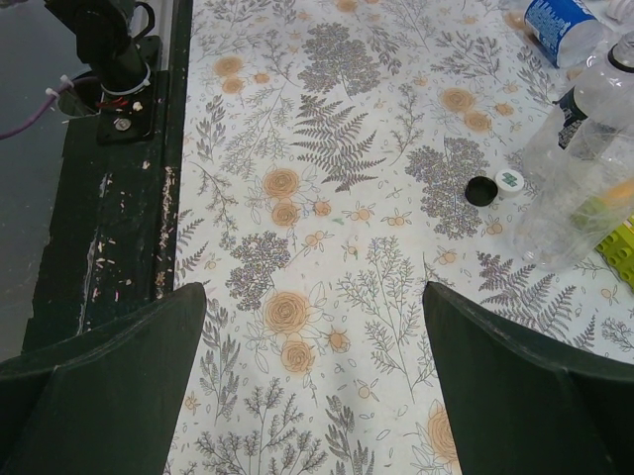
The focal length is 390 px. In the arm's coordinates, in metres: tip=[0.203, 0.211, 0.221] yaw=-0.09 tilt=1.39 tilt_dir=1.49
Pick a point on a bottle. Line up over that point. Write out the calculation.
Bottle: at (604, 83)
Spot straight below the gripper: (328, 384)
Gap right in the image ≈ 0.216 m
Gap up in the image ≈ 0.195 m
Image right, in the arm's axes = (cos(yaw), sin(yaw)) = (cos(-0.09), sin(-0.09)) = (0.996, -0.090)
Image up, in the arm's axes = (-sin(yaw), cos(yaw)) = (0.090, 0.996)
Move = gap right × image right + gap up × image up = 0.216 × (0.996, -0.090) + 0.195 × (0.090, 0.996) = (0.233, 0.175) m
New position = tip + move = (0.203, 0.211) + (0.233, 0.175) = (0.436, 0.386) m
Distance to move = √(0.233² + 0.175²) = 0.291 m
Lined up to begin with (within 0.02 m)? 0.291 ≥ 0.02, so no
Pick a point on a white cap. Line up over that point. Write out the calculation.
White cap: at (509, 182)
Spot straight below the gripper: (328, 384)
Gap right in the image ≈ 0.187 m
Gap up in the image ≈ 0.192 m
Image right, in the arm's axes = (cos(yaw), sin(yaw)) = (cos(-0.09), sin(-0.09)) = (0.996, -0.090)
Image up, in the arm's axes = (-sin(yaw), cos(yaw)) = (0.090, 0.996)
Move = gap right × image right + gap up × image up = 0.187 × (0.996, -0.090) + 0.192 × (0.090, 0.996) = (0.204, 0.174) m
New position = tip + move = (0.203, 0.211) + (0.204, 0.174) = (0.407, 0.385) m
Distance to move = √(0.204² + 0.174²) = 0.268 m
Lined up to begin with (within 0.02 m)? 0.268 ≥ 0.02, so no
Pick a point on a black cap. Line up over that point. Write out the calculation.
Black cap: at (480, 192)
Spot straight below the gripper: (328, 384)
Gap right in the image ≈ 0.158 m
Gap up in the image ≈ 0.185 m
Image right, in the arm's axes = (cos(yaw), sin(yaw)) = (cos(-0.09), sin(-0.09)) = (0.996, -0.090)
Image up, in the arm's axes = (-sin(yaw), cos(yaw)) = (0.090, 0.996)
Move = gap right × image right + gap up × image up = 0.158 × (0.996, -0.090) + 0.185 × (0.090, 0.996) = (0.174, 0.170) m
New position = tip + move = (0.203, 0.211) + (0.174, 0.170) = (0.377, 0.381) m
Distance to move = √(0.174² + 0.170²) = 0.243 m
Lined up to begin with (within 0.02 m)? 0.243 ≥ 0.02, so no
